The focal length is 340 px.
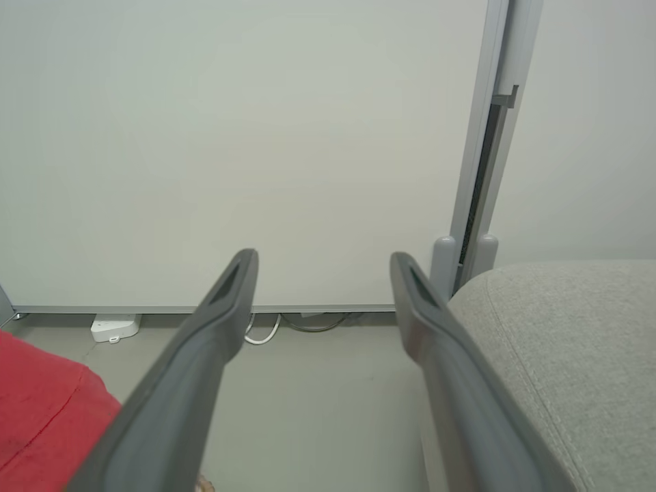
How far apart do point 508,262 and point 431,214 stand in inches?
7.81

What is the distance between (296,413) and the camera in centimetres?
57.7

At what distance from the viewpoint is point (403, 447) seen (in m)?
0.522

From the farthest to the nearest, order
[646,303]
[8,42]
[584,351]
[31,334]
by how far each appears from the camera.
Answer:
[31,334] > [8,42] > [646,303] > [584,351]

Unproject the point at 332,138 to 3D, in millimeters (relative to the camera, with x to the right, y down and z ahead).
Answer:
(7, -172, 532)

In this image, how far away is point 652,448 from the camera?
0.173 metres

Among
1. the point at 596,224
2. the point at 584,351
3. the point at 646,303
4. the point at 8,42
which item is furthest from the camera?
the point at 596,224

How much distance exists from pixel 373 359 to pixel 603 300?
1.510 feet

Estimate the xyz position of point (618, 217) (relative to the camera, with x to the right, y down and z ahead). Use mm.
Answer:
(530, -52, 593)

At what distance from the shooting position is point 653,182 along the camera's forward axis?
556 mm

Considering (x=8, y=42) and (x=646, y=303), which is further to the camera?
(x=8, y=42)

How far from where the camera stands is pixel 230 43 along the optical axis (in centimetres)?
46.7

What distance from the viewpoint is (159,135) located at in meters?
0.530

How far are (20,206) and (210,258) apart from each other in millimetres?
354

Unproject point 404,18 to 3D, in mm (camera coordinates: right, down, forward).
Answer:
(105, -314, 451)

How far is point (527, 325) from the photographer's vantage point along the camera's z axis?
0.278 metres

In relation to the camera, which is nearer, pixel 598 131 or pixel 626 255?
pixel 598 131

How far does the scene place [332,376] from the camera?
0.643 meters

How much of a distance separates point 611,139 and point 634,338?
44.3cm

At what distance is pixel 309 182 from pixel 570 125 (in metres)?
0.427

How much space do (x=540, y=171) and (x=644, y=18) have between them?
24.4cm

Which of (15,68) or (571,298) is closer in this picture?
(571,298)

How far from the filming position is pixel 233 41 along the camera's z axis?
0.466m
